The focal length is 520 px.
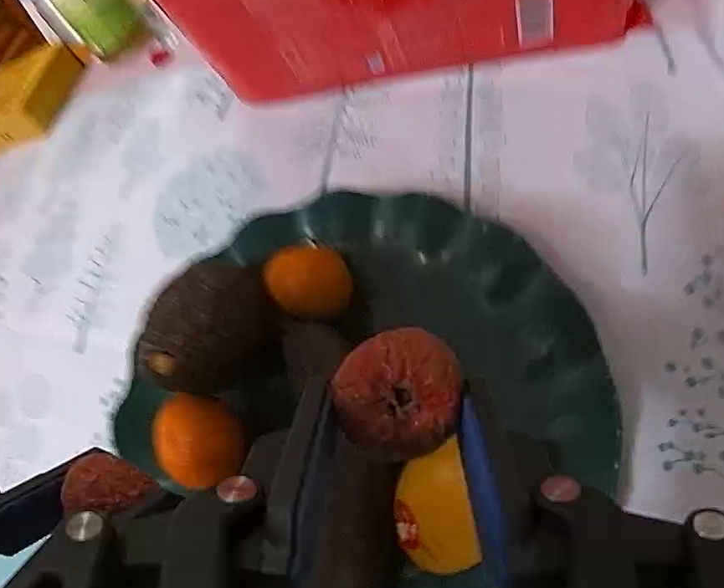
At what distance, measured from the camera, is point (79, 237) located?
353mm

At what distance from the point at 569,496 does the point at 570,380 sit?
12.4cm

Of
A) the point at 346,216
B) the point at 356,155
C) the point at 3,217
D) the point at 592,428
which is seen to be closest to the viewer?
the point at 592,428

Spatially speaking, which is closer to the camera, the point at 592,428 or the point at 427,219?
the point at 592,428

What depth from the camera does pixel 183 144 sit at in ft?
1.157

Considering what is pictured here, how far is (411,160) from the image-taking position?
0.282 meters

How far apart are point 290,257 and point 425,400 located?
0.133 m

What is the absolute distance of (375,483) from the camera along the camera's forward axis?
0.184 meters

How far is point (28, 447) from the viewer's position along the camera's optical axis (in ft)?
0.969

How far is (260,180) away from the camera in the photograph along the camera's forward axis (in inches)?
12.27

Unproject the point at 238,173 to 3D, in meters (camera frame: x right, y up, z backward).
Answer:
(-0.081, 0.078, -0.321)

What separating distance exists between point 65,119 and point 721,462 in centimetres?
58.9

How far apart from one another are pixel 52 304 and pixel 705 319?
0.415 metres

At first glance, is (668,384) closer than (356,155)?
Yes

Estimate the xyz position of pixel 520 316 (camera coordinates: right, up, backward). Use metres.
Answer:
(0.067, -0.010, -0.211)

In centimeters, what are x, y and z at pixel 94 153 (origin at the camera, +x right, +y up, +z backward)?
(-23.6, 11.8, -39.2)

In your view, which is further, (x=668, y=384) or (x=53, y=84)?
(x=53, y=84)

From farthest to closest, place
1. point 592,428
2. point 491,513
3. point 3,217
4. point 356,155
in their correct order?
point 3,217, point 356,155, point 592,428, point 491,513

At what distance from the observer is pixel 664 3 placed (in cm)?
26.9

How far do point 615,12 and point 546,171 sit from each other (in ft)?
0.378

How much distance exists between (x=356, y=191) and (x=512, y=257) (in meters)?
0.085

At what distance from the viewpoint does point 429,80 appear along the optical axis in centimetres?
30.2

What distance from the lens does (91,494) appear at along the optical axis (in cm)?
14.3
